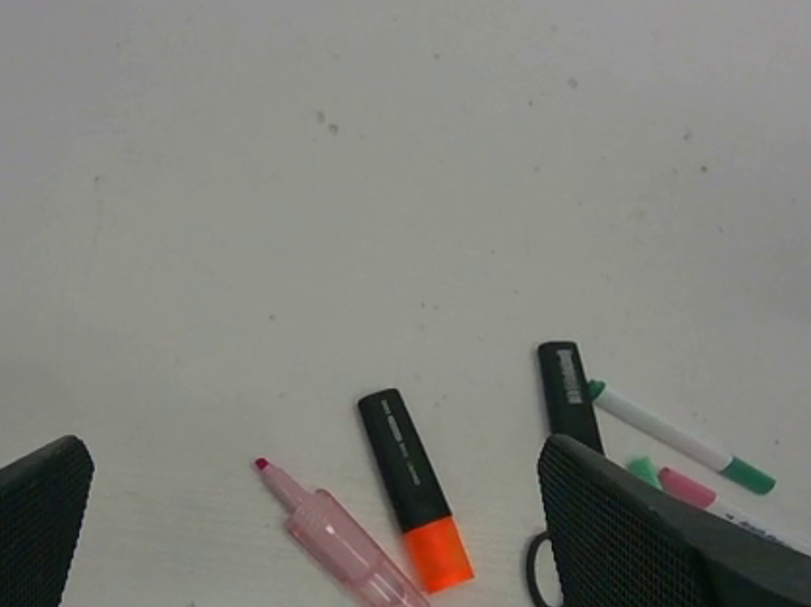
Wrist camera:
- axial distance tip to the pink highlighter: 98 millimeters.
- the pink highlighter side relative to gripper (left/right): Right.
